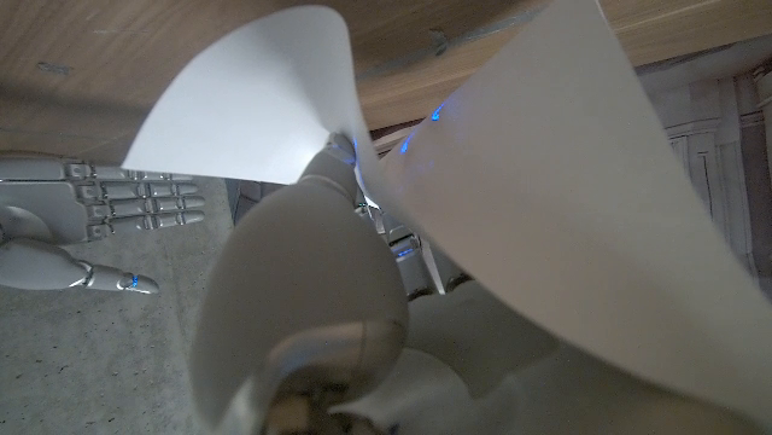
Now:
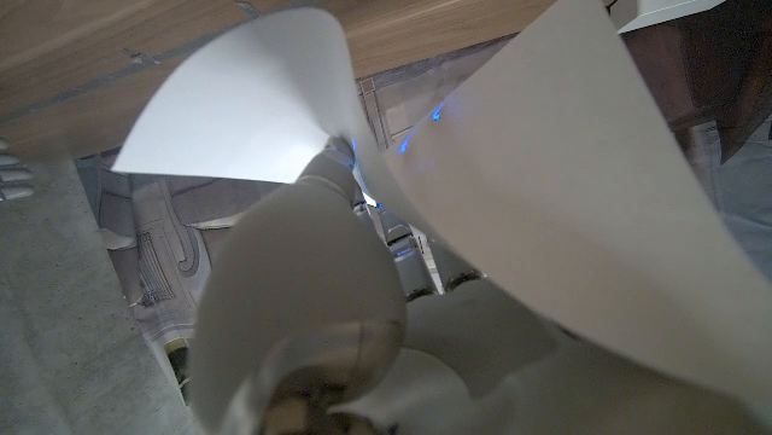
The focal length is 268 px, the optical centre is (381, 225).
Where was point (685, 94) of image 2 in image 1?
out of view
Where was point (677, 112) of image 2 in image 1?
out of view
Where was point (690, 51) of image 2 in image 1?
out of view
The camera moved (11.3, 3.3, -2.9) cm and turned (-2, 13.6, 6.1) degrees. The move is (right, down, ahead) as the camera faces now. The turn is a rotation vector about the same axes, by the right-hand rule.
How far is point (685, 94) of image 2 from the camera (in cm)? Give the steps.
Same point in image 1: out of view, so can't triangulate
Estimated depth ≈ 47.6 cm
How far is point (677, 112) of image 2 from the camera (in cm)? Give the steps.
Same point in image 1: out of view, so can't triangulate
Estimated depth ≈ 48.1 cm
